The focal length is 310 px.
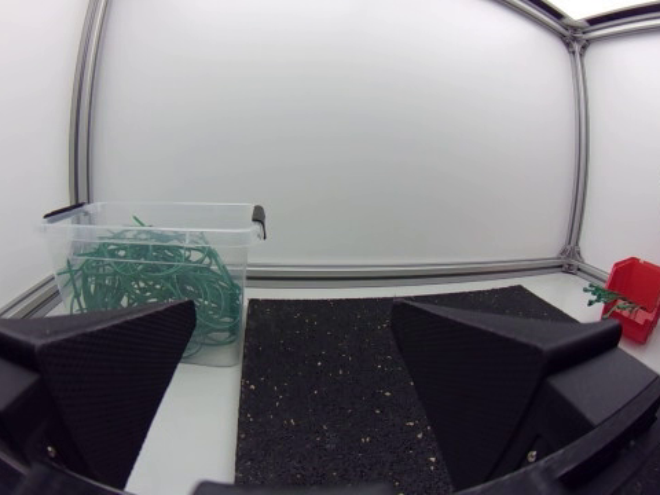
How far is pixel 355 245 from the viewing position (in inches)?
26.36

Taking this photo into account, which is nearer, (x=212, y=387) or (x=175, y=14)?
(x=212, y=387)

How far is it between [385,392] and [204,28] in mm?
696

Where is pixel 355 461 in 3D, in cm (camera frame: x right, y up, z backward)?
(2.7, -18.2, -22.0)

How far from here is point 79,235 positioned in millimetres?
257

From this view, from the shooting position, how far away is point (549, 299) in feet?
1.952

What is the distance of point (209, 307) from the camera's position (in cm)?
31.4

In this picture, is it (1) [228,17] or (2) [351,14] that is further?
(2) [351,14]

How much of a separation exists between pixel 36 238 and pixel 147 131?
309 millimetres

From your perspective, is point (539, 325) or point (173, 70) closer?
point (539, 325)

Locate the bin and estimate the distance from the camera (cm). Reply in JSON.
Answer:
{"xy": [146, 268], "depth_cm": 28.3}

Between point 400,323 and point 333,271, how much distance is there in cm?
52.6

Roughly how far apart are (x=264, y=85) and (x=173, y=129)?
202 mm

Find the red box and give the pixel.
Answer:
[635,292]

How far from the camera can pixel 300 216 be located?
2.062 ft

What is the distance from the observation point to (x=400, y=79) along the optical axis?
59.0 centimetres

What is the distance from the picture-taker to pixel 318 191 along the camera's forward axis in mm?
622

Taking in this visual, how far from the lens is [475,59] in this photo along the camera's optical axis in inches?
23.96

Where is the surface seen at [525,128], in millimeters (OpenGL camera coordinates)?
(546, 306, -685)
